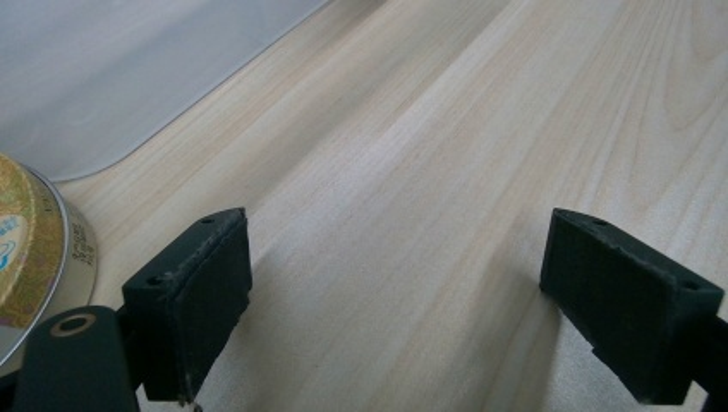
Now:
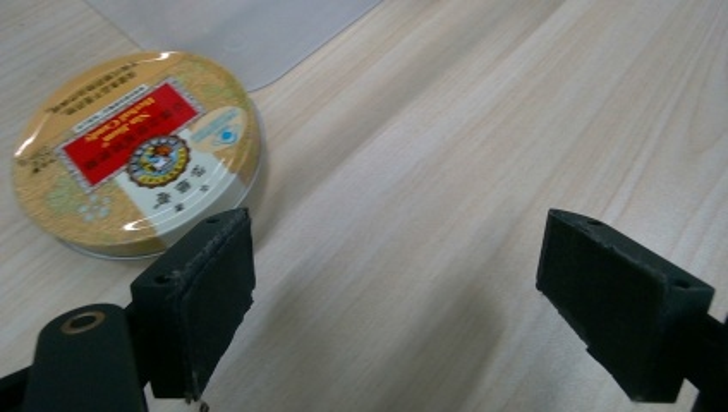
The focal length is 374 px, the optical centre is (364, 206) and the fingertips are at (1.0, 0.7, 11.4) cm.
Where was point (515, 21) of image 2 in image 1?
[430, 53]
